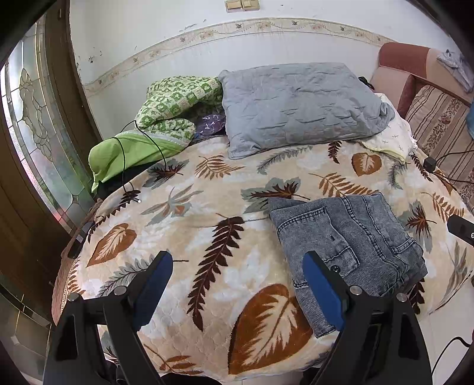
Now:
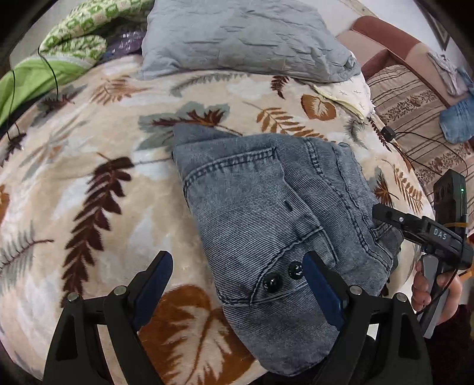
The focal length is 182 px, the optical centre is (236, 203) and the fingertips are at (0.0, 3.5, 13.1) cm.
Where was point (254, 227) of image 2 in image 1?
[312, 248]
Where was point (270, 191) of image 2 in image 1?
[323, 231]
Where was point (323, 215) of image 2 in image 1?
[351, 240]
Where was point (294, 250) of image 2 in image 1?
[334, 260]
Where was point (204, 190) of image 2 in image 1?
[288, 232]
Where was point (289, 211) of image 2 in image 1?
[332, 240]
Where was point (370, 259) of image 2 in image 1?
[385, 264]
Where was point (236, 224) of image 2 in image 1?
[304, 247]
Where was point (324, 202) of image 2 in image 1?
[353, 233]
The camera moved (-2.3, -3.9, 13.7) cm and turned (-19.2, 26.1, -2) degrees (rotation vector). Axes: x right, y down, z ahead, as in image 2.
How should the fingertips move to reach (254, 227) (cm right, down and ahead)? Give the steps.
Same point in image 1: (312, 248)
Lens distortion: too large to triangulate
Depth by eye ≈ 13.4 cm
Right of the camera = (x - centre x) * depth / focal length = (254 - 236) * 13.4 / 182 = 1.3 cm
Down from the camera = (y - centre y) * depth / focal length = (227 - 203) * 13.4 / 182 = 1.8 cm
From the fingertips = (right, down, depth) - fingertips = (1.3, 1.8, 13.4) - (0.0, 3.5, 13.1) = (1.3, -1.7, 0.3) cm
Is that point where the fingertips would close? maybe
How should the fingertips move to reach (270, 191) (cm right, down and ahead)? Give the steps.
Same point in image 1: (323, 231)
Lens distortion: too large to triangulate
Depth by eye ≈ 15.5 cm
Right of the camera = (x - centre x) * depth / focal length = (270 - 236) * 15.5 / 182 = 2.9 cm
Down from the camera = (y - centre y) * depth / focal length = (191 - 203) * 15.5 / 182 = -1.0 cm
From the fingertips = (right, down, depth) - fingertips = (2.9, -1.0, 15.5) - (0.0, 3.5, 13.1) = (2.9, -4.5, 2.4) cm
Is that point where the fingertips would close? no
